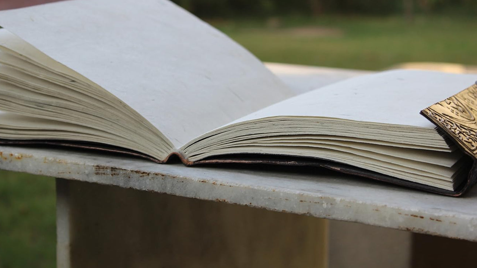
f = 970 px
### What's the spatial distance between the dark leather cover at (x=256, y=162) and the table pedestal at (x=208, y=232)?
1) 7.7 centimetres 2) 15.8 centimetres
2

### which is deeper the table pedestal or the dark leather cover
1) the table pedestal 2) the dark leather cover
1

